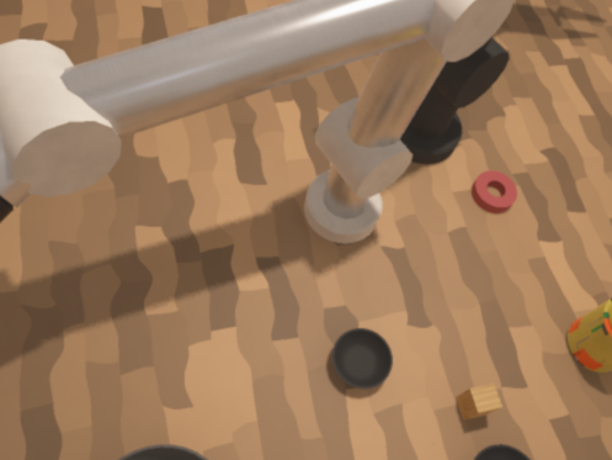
whats closer to the camera the block near x=478, y=401 or the spot at x=494, y=311
Reply in plain English.
Going with the block near x=478, y=401.
how far away is the spot at x=182, y=370 from the camera in this shot
Measure in mm. Reply in plain English.
708 millimetres.
Estimate the camera's range to the spot at x=434, y=390. Measure in mm. Reply in plain English.
It's 734 millimetres away.
What is the depth value of the spot at x=219, y=138 (mm)? Reply in plain English.
Estimated at 891 millimetres.
What's the depth to the spot at x=325, y=348 (mm)? Reply in plain English.
744 millimetres, roughly.
What distance is the spot at x=530, y=368 from the camera at (mm)? Reply in plain English.
Its depth is about 766 millimetres.
The spot at x=336, y=344 is how far from the camera (mm)? Reply in plain English.
Roughly 724 millimetres.
